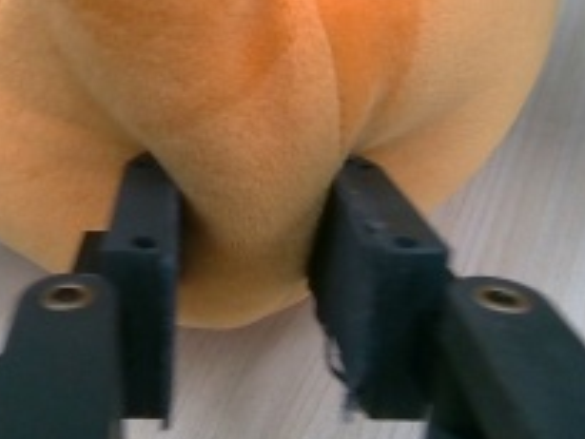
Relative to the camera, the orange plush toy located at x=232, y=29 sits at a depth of eight centimetres.
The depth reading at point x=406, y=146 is ten centimetres.
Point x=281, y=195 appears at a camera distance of nine centimetres.
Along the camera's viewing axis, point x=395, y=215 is eight centimetres out.
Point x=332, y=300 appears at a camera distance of nine centimetres.
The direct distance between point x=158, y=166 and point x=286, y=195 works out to two centimetres.
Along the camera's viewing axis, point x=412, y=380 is eight centimetres out.
